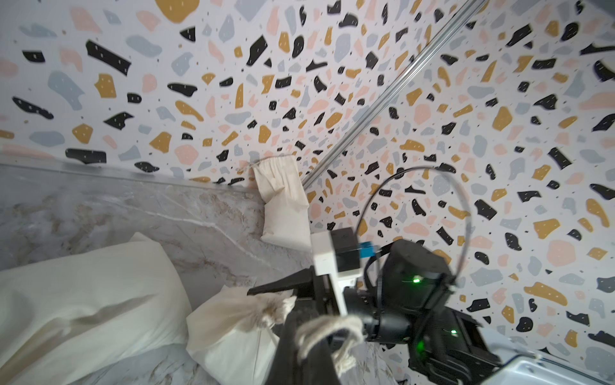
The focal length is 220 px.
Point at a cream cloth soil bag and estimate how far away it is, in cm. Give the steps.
Location: (276, 171)
Opposite edges: (278, 156), (287, 247)
Size in pixels = √((287 - 278)² + (247 - 156)²) = 91 px
Actual size ≈ 27.4 cm
Depth = focal length · actual size / size in pixels = 220 · 27.4 / 91 = 66.2 cm
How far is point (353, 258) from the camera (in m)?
0.19
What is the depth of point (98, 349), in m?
0.22
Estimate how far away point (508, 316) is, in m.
0.59
